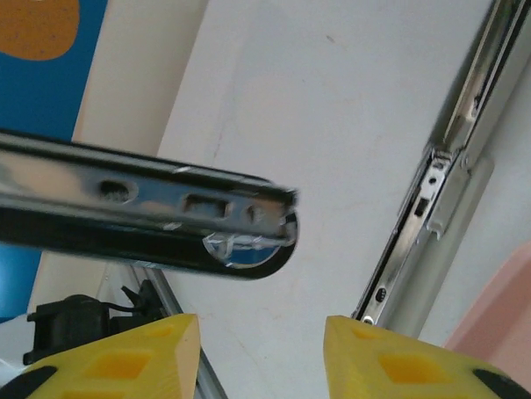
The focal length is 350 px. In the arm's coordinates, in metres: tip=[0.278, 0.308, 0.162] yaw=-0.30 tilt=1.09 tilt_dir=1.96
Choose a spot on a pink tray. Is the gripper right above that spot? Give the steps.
Pink tray: pixel (498, 332)
Going straight down, the gripper lands at: (476, 321)
Error right in the picture ≈ 0.012 m
Error up in the picture ≈ -0.004 m
Picture right, in the arm's axes = (cos(yaw), sin(yaw)) = (cos(-0.30), sin(-0.30)) = (0.955, -0.296)
Picture up, in the arm's axes = (-sin(yaw), cos(yaw)) = (0.296, 0.955)
Move = error right × picture right + error up × picture up = 0.012 × (0.955, -0.296) + (-0.004) × (0.296, 0.955) = (0.010, -0.007) m
Target = tip + move = (0.278, 0.308) + (0.010, -0.007) = (0.288, 0.301) m
Distance to move = √(0.010² + (-0.007)²) = 0.012 m
Lined up (within 0.02 m)? 0.012 < 0.02, so yes
